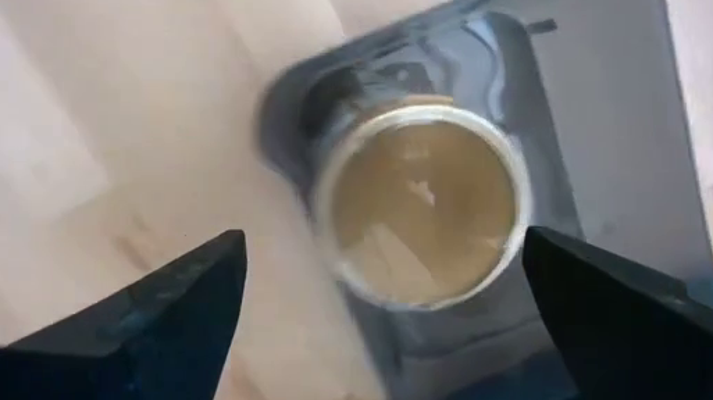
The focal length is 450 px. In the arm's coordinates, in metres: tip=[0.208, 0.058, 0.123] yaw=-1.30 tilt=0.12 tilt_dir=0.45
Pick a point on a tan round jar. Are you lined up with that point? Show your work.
Tan round jar: pixel (419, 218)
Spot straight below the gripper: (380, 230)
Error right in the picture ≈ 0.010 m
Error up in the picture ≈ 0.003 m
Picture right, in the arm's axes = (cos(yaw), sin(yaw)) = (cos(-1.30), sin(-1.30)) = (0.267, -0.964)
Picture up, in the arm's axes = (-sin(yaw), cos(yaw)) = (0.964, 0.267)
Move = error right * picture right + error up * picture up = 0.010 * (0.267, -0.964) + 0.003 * (0.964, 0.267) = (0.006, -0.009) m
Goal = tip + move = (0.208, 0.058) + (0.006, -0.009) = (0.214, 0.049) m
Distance to move = sqrt(0.006^2 + (-0.009)^2) = 0.011 m
Lined up (within 0.02 m)? 0.011 < 0.02, so yes
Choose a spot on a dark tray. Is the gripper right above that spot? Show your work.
Dark tray: pixel (620, 107)
Spot straight below the gripper: (380, 230)
Error right in the picture ≈ 0.131 m
Error up in the picture ≈ 0.024 m
Picture right, in the arm's axes = (cos(yaw), sin(yaw)) = (cos(-1.30), sin(-1.30)) = (0.267, -0.964)
Picture up, in the arm's axes = (-sin(yaw), cos(yaw)) = (0.964, 0.267)
Move = error right * picture right + error up * picture up = 0.131 * (0.267, -0.964) + 0.024 * (0.964, 0.267) = (0.058, -0.120) m
Goal = tip + move = (0.208, 0.058) + (0.058, -0.120) = (0.266, -0.062) m
Distance to move = sqrt(0.058^2 + (-0.120)^2) = 0.133 m
Lined up (within 0.02 m)? 0.133 >= 0.02, so no
